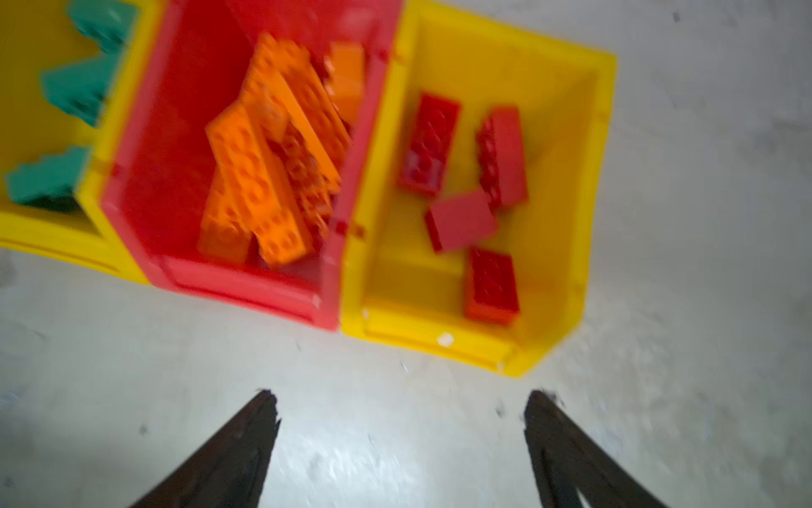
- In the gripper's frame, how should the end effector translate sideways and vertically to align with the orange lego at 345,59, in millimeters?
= left 32 / up 107
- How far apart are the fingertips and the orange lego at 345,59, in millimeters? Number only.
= 186
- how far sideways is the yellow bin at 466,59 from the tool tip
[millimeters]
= right 41
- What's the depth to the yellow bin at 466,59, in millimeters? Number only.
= 168
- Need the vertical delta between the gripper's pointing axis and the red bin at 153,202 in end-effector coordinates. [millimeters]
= up 40
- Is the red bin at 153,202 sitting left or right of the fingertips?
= left
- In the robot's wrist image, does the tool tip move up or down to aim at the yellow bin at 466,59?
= up
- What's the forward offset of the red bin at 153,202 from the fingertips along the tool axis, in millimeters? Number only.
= 90
